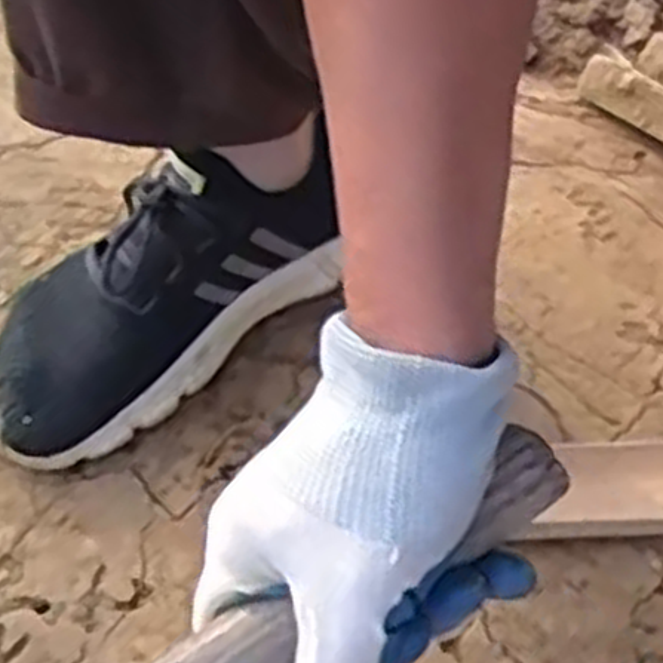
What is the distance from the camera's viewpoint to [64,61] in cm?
44.5

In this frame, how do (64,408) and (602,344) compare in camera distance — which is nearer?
(64,408)

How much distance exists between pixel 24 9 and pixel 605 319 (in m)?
0.345

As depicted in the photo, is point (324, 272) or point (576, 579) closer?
point (576, 579)

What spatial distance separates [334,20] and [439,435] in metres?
0.130

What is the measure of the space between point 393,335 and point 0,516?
0.872 ft

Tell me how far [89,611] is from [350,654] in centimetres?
19.7

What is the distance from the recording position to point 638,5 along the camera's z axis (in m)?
0.758

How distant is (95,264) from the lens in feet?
1.813

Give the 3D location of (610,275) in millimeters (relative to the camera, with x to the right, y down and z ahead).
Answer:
(159, -33, 628)

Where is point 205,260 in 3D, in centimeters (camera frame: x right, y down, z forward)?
(-6.1, -3.5, 53.7)

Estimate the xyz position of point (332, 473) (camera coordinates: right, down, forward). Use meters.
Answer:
(0.001, 0.042, 0.345)

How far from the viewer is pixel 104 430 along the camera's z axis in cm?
54.0

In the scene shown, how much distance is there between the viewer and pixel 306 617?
35.2 centimetres

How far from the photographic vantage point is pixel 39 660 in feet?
1.611

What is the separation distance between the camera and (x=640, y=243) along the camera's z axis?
647 mm

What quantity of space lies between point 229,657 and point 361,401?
0.091 meters

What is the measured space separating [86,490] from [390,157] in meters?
0.276

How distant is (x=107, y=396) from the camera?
21.07 inches

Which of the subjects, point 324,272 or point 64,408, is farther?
point 324,272

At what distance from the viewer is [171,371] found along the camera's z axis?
54.9 centimetres
